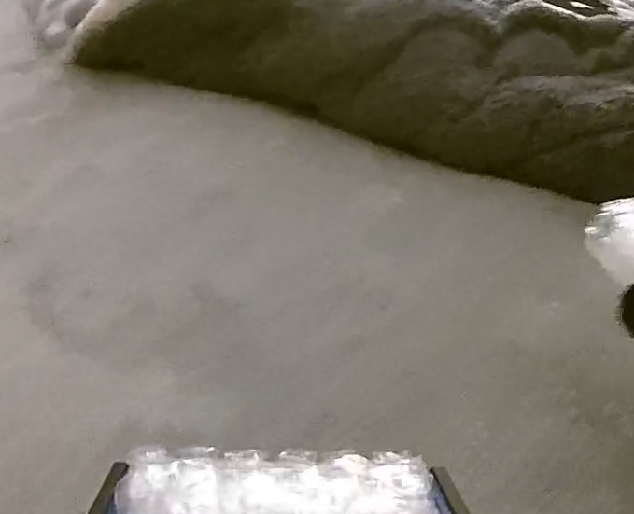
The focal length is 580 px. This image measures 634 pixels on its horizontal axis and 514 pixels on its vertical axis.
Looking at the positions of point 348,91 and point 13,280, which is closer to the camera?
point 13,280

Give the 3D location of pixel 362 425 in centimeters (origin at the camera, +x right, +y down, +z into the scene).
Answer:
(1.7, 6.0, 20.0)

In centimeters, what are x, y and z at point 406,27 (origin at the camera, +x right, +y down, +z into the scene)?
(5.9, -15.1, 35.1)

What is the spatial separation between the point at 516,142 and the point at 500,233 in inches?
2.61

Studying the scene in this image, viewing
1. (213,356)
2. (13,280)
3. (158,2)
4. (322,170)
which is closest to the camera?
(213,356)

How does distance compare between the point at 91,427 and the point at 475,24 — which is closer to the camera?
the point at 91,427

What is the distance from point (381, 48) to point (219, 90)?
0.14 meters

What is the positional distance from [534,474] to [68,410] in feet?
0.58

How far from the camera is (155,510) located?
90 mm

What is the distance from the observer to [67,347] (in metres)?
0.22

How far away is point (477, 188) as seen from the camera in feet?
1.10

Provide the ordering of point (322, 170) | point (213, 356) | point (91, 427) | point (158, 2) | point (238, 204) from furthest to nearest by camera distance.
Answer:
point (158, 2) > point (322, 170) > point (238, 204) > point (213, 356) > point (91, 427)

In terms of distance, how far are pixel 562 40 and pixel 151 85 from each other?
32.8cm

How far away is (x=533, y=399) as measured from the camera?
0.21 meters

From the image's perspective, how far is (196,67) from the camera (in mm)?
425

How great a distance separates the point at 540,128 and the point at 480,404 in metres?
0.19

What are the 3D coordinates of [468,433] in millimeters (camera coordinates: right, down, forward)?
(57, 64, 200)

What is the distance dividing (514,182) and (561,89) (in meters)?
0.07

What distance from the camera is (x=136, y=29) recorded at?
1.370 feet

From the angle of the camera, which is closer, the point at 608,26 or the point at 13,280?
the point at 13,280

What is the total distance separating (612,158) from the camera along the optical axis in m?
0.31

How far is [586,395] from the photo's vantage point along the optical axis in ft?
0.71

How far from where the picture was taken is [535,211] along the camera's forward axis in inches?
12.66
